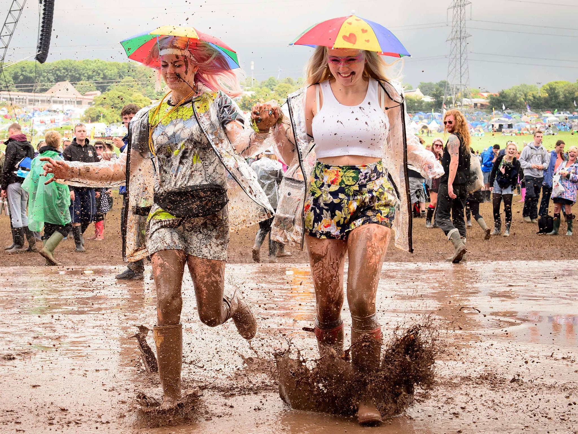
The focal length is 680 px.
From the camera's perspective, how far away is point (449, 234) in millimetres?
10070

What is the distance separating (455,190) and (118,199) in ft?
50.4

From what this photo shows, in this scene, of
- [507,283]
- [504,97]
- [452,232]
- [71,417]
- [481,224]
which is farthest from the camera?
[504,97]

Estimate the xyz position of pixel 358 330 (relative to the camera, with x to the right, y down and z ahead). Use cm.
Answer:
(39, 63, 376)

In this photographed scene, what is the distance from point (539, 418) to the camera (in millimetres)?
3688

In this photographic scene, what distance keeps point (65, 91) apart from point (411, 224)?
11350 mm

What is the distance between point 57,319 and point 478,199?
8.23m

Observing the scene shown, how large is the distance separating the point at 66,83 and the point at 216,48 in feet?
31.7

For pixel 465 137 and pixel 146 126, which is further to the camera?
pixel 465 137

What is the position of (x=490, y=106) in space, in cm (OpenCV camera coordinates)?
(1244, -684, 4194)

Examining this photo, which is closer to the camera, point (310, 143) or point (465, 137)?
point (310, 143)

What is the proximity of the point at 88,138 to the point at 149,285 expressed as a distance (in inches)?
169

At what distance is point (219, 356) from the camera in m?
5.04

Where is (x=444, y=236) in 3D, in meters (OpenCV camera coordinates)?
(3.12, 0.39, 13.58)

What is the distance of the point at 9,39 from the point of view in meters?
26.0

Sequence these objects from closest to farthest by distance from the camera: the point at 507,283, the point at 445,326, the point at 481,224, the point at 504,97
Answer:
the point at 445,326
the point at 507,283
the point at 481,224
the point at 504,97

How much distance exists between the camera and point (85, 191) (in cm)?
1166

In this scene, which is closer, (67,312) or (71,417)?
(71,417)

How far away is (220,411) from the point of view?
387 cm

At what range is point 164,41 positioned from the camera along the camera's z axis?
4.07 meters

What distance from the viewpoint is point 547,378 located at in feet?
14.5

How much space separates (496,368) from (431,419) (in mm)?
1124

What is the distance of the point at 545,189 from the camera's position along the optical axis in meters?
15.1
